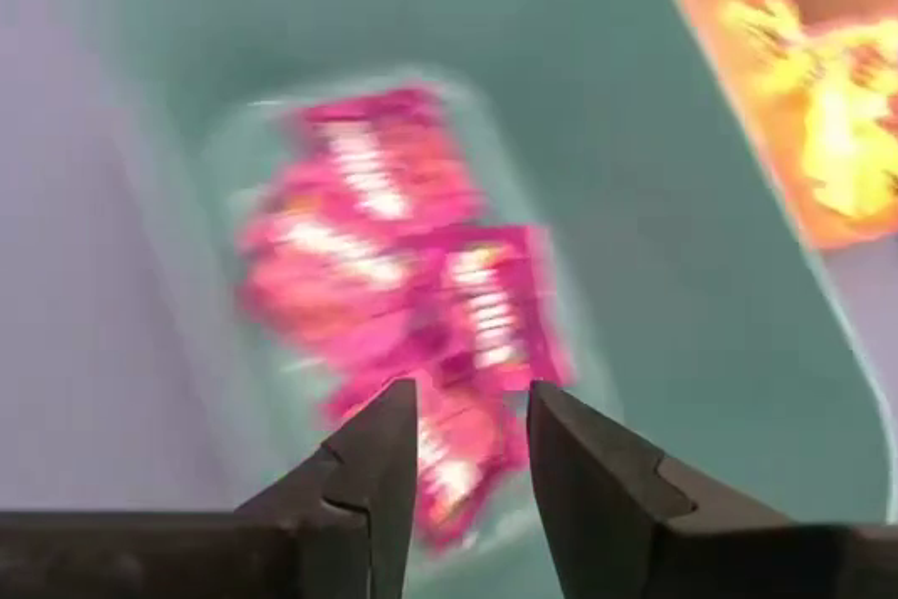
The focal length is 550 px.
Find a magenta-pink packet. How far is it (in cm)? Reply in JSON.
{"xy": [379, 135], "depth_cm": 26.9}
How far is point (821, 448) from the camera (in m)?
0.18
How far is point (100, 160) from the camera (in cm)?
24.3
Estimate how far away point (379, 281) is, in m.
0.25
